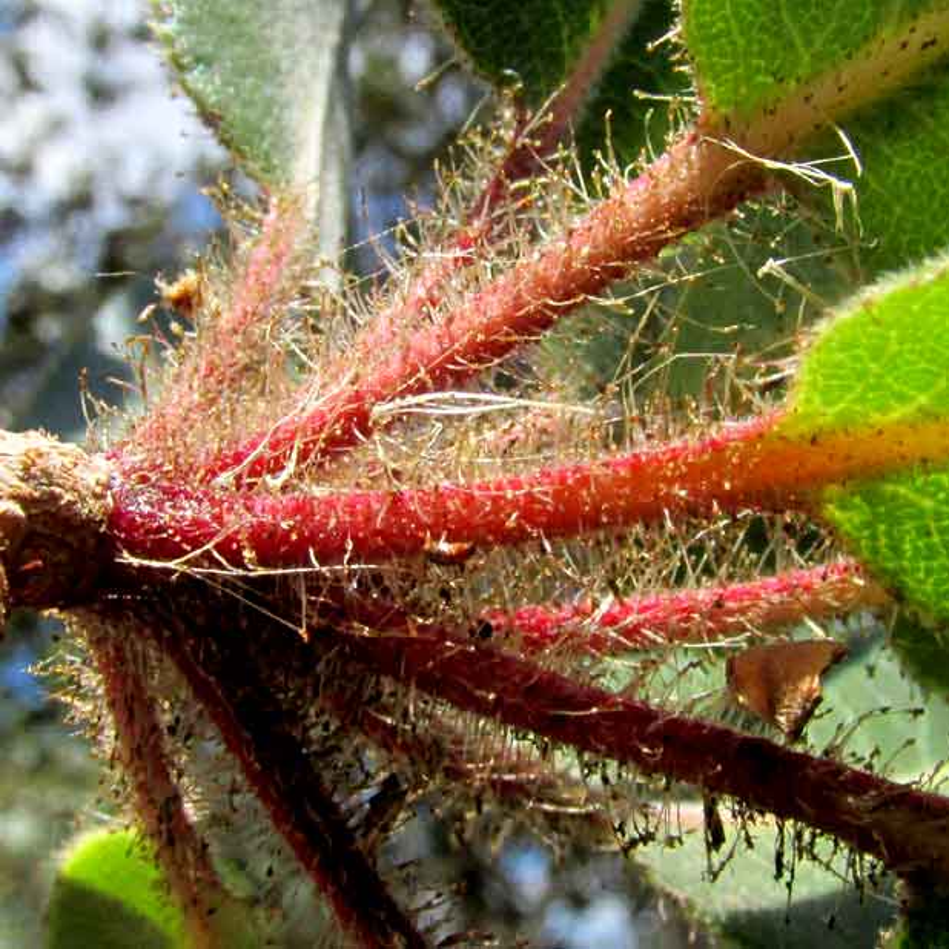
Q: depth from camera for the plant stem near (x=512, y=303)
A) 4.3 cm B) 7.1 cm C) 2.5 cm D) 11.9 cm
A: B) 7.1 cm
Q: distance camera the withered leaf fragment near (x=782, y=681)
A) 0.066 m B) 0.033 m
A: A) 0.066 m
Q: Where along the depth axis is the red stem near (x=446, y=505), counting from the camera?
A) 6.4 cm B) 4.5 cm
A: A) 6.4 cm
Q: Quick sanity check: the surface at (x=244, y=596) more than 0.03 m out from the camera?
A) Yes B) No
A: A) Yes
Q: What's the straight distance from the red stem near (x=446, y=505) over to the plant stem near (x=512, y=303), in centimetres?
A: 1.0 cm
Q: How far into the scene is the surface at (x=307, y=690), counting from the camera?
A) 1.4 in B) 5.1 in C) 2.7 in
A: C) 2.7 in
